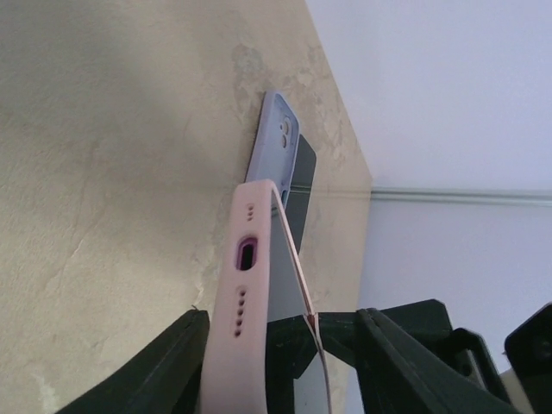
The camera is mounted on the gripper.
the surface at (398, 221) depth from viewpoint (centimeters)	91.0
the surface at (412, 16) depth (centimeters)	42.4
the surface at (95, 125) camera depth (centimeters)	18.2
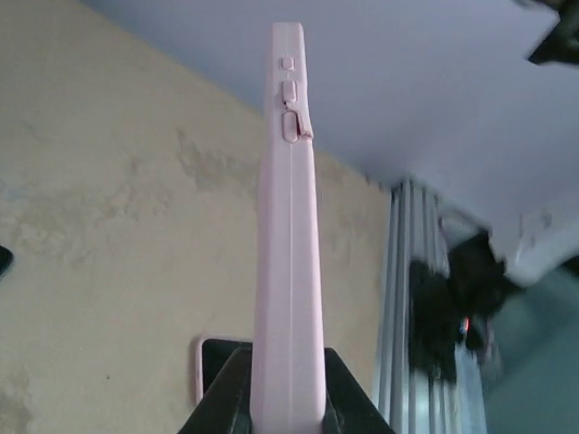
the surface at (476, 387) depth from viewpoint (centimeters)	57.1
the surface at (203, 260) depth (centimeters)	47.4
the surface at (131, 194) camera depth (centimeters)	48.0
